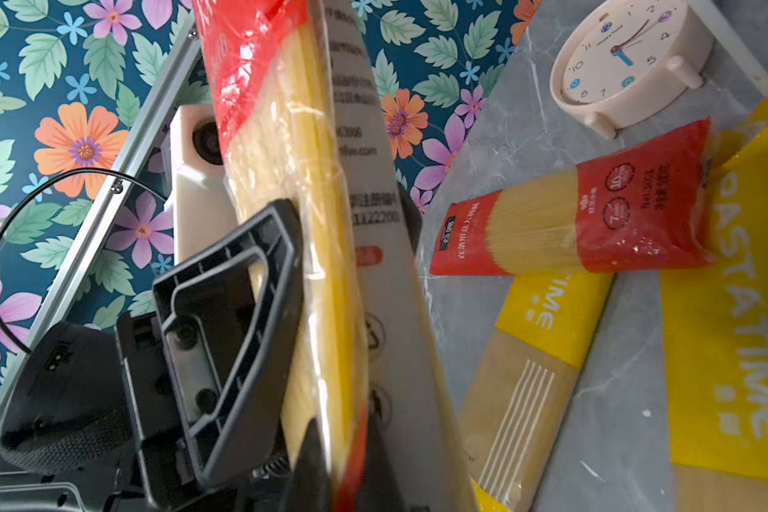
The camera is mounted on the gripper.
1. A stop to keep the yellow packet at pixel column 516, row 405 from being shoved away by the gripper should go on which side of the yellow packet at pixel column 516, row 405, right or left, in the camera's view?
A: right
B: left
A
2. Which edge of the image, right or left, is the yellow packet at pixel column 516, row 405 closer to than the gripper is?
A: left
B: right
B
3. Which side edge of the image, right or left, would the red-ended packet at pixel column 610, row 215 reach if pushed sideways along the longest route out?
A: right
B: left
B
